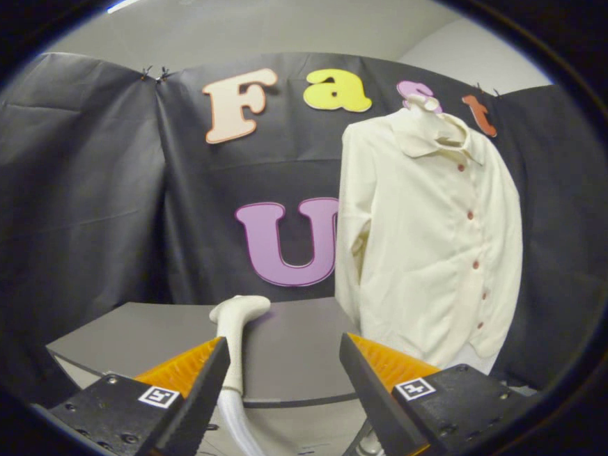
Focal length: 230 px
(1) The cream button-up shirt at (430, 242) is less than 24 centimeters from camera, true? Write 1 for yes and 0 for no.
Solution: 0
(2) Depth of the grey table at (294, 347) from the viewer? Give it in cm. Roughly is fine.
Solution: 26 centimeters
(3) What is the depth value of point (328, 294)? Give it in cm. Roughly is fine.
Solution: 66 centimeters
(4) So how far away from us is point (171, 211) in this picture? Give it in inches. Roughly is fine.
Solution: 24 inches
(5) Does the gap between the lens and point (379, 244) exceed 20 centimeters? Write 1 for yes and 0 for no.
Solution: 1
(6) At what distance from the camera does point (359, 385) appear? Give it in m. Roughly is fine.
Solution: 0.09 meters
